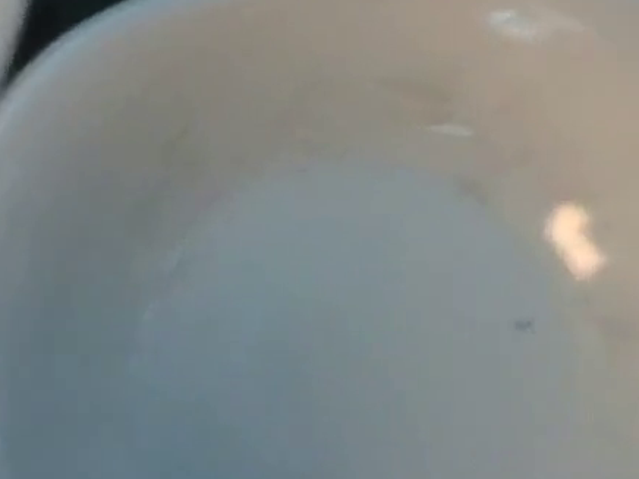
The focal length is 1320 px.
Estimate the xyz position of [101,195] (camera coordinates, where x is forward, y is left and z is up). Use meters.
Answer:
(0.173, 0.028, 0.006)

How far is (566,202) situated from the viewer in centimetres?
21.0

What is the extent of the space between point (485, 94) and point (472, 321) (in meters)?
0.036

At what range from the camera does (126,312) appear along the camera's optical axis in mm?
181

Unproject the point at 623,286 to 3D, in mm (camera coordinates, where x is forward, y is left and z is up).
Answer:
(213, -49, -8)

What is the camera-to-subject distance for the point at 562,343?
8.47 inches

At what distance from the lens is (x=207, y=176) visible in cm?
19.4

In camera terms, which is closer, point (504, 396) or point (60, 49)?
point (60, 49)

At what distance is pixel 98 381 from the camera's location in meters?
0.175

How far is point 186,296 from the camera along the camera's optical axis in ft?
0.628

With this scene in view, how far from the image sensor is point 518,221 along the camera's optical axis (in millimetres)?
212

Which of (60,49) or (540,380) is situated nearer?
(60,49)

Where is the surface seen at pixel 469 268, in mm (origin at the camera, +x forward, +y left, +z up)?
(210, -24, -5)

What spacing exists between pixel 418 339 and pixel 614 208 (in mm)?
37

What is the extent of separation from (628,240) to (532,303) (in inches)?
0.71

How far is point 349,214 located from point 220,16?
43 millimetres

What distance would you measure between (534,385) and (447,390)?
1.5 cm

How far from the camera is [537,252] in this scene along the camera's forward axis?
0.213 m

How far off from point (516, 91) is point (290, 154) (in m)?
0.036

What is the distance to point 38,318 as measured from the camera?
16.6 centimetres
